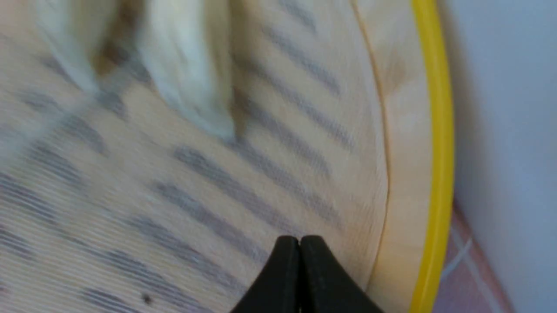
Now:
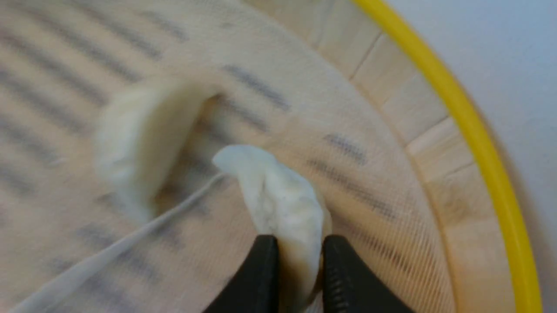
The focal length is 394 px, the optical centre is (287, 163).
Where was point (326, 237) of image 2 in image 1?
on the gripper
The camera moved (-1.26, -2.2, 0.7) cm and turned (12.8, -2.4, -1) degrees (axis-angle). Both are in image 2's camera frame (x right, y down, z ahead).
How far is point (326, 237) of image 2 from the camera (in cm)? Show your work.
Match in image 1: it moves with the camera, so can't triangulate
Depth by eye ≈ 11.3 cm
